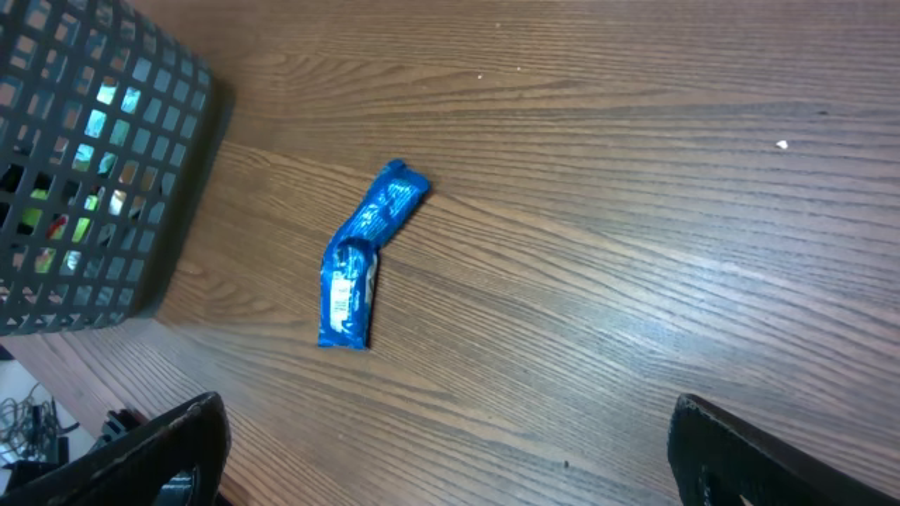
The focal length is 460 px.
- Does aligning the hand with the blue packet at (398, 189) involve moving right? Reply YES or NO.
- NO
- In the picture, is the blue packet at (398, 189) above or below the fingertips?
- above
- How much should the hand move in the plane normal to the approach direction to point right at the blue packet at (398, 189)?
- 4.5cm left, 5.0cm down
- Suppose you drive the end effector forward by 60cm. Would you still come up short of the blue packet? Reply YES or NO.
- NO
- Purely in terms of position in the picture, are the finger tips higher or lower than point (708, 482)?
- higher
